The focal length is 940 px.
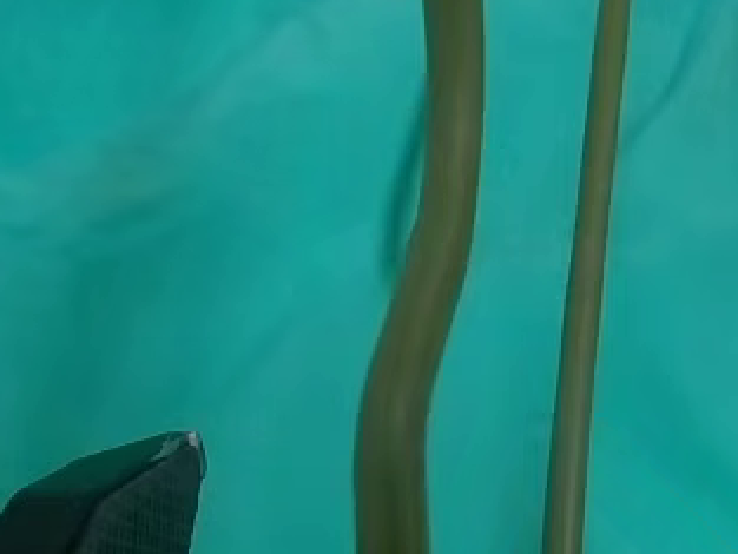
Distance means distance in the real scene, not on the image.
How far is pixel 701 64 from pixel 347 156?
9.7 cm

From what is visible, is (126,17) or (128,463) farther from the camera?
(126,17)

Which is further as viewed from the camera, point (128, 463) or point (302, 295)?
point (302, 295)

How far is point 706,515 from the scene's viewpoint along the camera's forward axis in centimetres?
14.5

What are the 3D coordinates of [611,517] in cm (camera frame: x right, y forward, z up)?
(3.8, 14.1, -3.8)

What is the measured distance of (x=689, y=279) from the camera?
177 millimetres

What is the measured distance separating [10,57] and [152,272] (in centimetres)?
6.5

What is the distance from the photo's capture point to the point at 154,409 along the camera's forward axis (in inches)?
5.79

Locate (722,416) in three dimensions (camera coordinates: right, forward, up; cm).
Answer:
(6.2, 15.8, -2.4)

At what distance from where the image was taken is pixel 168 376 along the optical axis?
5.92 inches

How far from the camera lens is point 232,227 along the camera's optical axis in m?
0.169

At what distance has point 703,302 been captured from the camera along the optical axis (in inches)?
6.85

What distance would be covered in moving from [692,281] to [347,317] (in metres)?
0.068

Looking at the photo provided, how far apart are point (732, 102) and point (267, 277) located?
0.403 ft

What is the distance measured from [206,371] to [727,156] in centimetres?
12.5

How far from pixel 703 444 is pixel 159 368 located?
0.091m

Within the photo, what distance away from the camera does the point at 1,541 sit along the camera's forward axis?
74 millimetres

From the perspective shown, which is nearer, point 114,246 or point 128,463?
point 128,463

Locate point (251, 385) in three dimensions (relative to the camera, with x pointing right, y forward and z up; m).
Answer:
(-0.018, 0.150, -0.018)

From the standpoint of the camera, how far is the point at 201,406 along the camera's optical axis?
14.8 centimetres

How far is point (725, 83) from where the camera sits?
22.2 cm
